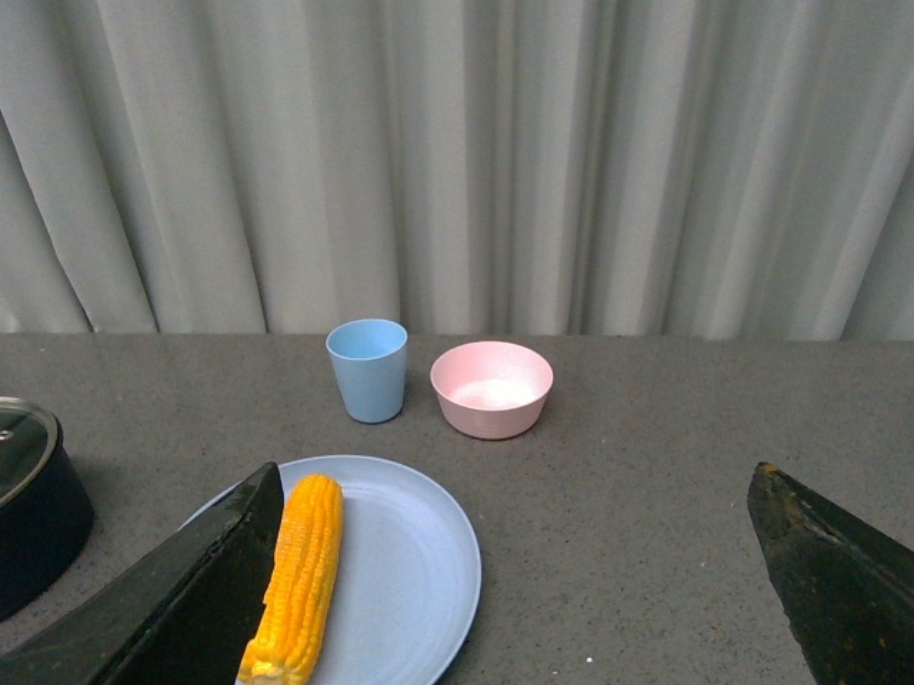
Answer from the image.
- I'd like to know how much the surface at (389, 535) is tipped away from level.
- 1°
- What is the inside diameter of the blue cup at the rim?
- 7.0cm
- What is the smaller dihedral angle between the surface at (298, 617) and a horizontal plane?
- 43°
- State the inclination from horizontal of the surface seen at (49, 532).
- 85°
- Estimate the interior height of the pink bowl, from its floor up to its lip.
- 4.1cm
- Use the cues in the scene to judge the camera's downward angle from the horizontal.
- 30°
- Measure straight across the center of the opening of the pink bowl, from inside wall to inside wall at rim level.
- 10.7cm
